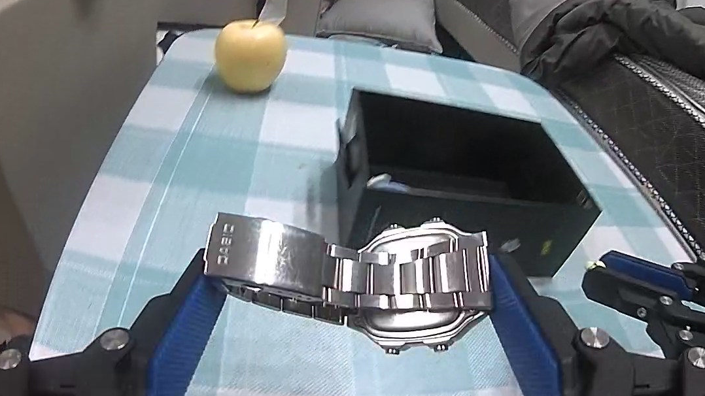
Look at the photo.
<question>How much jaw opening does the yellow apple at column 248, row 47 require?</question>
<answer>7.1 centimetres.</answer>
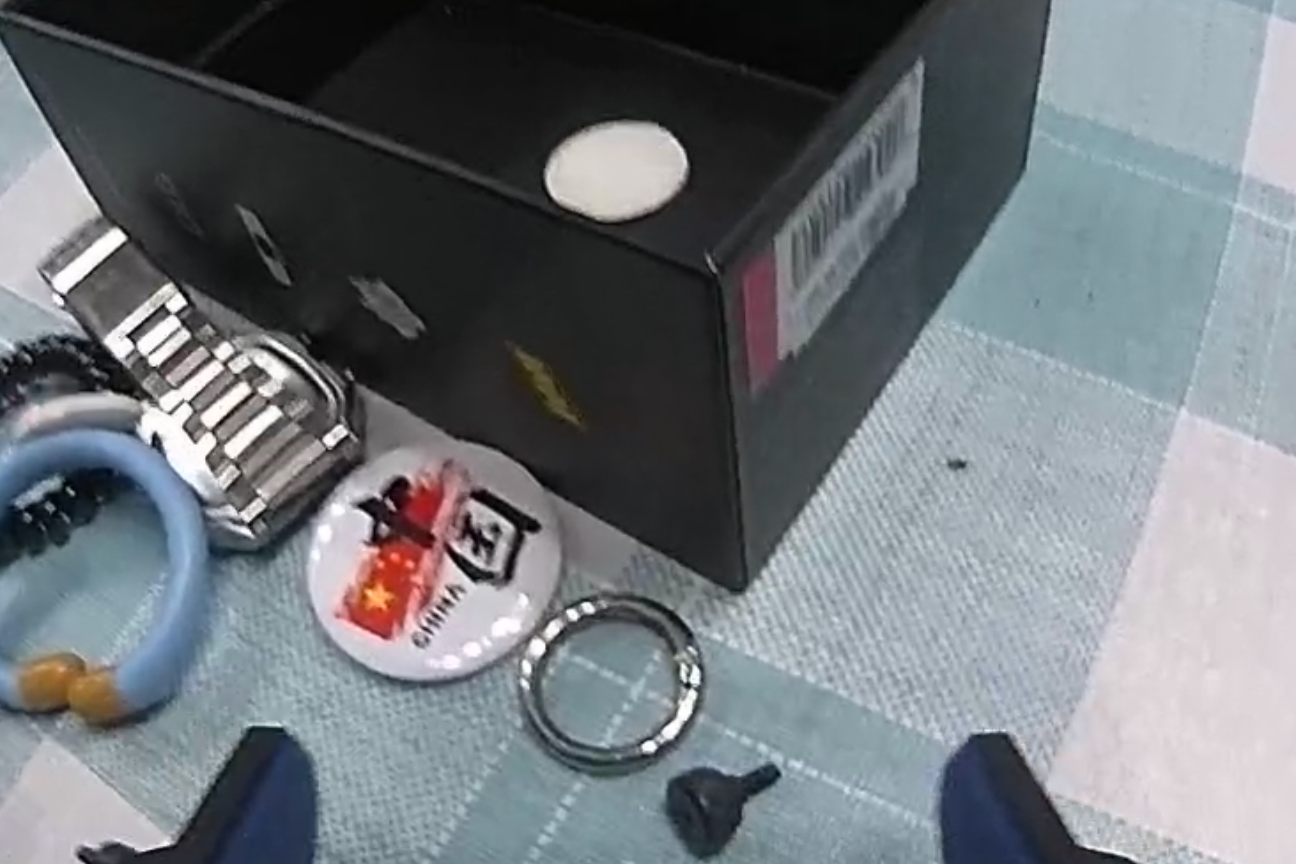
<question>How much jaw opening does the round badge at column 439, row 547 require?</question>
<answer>4.2 centimetres.</answer>
